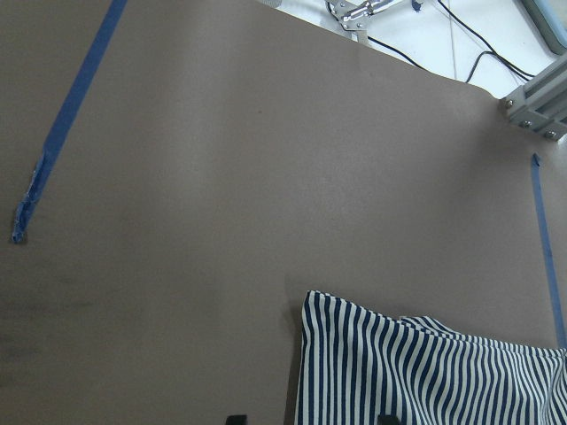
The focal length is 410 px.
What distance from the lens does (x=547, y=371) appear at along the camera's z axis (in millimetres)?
311

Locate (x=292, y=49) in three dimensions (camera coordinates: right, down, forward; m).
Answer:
(0.008, -0.142, 0.352)

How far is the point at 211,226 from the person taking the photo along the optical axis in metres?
0.266

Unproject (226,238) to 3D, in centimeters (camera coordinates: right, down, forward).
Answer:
(-3.7, 1.5, 26.6)

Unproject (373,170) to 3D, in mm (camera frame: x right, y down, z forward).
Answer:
(72, -36, 331)

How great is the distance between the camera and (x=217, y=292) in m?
0.251

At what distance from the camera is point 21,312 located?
0.212 metres

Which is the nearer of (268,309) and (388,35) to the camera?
(268,309)

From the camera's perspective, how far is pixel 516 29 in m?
0.714

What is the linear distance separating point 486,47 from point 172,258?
2.095 ft

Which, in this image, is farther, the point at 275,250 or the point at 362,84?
the point at 362,84

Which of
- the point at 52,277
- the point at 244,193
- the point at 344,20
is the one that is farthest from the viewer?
the point at 344,20

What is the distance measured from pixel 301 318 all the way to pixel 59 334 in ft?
0.452

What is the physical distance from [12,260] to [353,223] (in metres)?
0.215

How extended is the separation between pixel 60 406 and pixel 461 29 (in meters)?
0.709

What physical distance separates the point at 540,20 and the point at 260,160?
0.724 meters

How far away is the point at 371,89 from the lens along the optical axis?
1.204 ft

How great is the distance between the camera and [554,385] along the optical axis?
1.039 feet

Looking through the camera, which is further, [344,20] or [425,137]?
[344,20]

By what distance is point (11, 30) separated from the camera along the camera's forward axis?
0.269 m

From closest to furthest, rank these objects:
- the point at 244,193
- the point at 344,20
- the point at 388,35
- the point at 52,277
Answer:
the point at 52,277
the point at 244,193
the point at 344,20
the point at 388,35

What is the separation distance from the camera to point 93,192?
0.813 feet

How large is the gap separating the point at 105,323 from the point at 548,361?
0.319m
